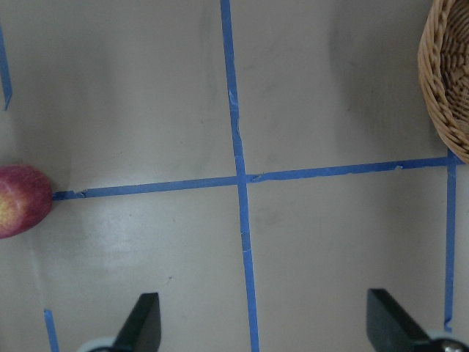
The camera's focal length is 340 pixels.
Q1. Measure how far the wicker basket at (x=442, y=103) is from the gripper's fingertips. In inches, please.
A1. The Euclidean distance from the gripper fingertips to the wicker basket at (x=442, y=103) is 10.1 inches.

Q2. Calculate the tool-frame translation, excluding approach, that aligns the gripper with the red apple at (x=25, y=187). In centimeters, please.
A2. In the tool frame, pointing the fingers straight at the red apple at (x=25, y=187) calls for a shift of 22.6 centimeters to the left and 2.5 centimeters up.

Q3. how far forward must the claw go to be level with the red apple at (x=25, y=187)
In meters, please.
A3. Counting only the direction the gripper points, the red apple at (x=25, y=187) is ahead of the jaw tips by 0.188 meters.

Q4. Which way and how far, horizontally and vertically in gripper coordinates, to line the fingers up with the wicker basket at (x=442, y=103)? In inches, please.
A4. Aligning the claw with the wicker basket at (x=442, y=103) in the gripper frame takes 6.8 inches to the right and 4.2 inches up.

